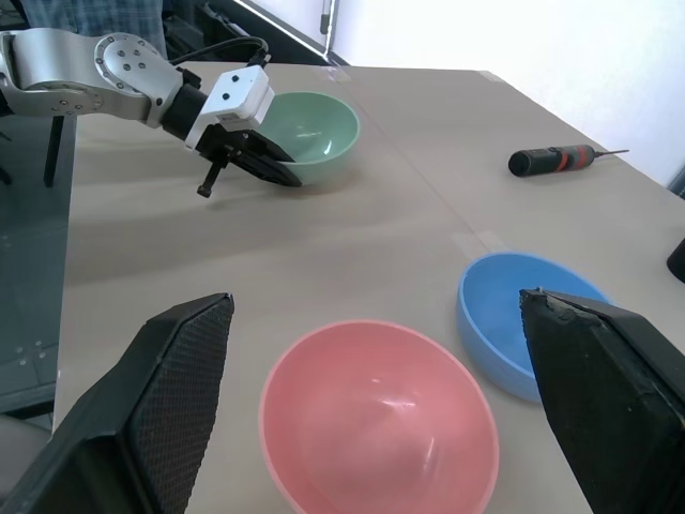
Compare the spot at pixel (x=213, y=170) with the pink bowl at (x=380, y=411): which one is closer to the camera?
Of the spot at pixel (x=213, y=170) and the pink bowl at (x=380, y=411), the camera is closer to the pink bowl at (x=380, y=411).
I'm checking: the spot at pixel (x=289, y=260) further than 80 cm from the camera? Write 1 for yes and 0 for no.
0
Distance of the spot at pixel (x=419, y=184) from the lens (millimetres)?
The distance between the lens and the spot at pixel (x=419, y=184) is 516 mm.
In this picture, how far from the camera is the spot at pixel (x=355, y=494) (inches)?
From where the picture was taken, the spot at pixel (x=355, y=494) is about 9.8 in away.
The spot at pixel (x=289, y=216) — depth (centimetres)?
The depth of the spot at pixel (x=289, y=216) is 42.7 cm.
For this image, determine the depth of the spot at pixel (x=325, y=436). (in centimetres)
The depth of the spot at pixel (x=325, y=436) is 27.2 cm.
